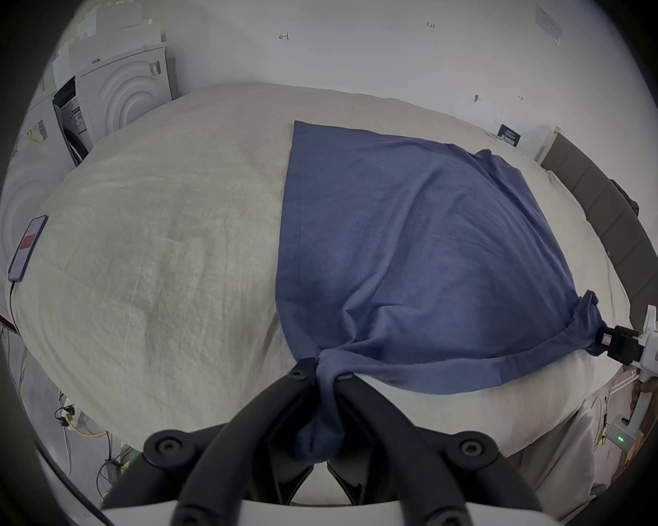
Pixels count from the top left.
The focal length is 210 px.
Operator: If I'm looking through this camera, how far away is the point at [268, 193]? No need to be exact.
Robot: 25 cm
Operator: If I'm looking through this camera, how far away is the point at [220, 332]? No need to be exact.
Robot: 15 cm
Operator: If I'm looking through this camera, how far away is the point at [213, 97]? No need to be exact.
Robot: 54 cm
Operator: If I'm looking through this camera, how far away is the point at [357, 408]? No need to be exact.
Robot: 7 cm
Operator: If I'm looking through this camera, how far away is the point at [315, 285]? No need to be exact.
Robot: 18 cm
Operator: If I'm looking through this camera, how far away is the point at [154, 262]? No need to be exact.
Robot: 17 cm
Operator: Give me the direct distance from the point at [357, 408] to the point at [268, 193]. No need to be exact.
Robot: 24 cm
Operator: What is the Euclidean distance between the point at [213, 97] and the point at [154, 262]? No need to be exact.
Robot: 73 cm
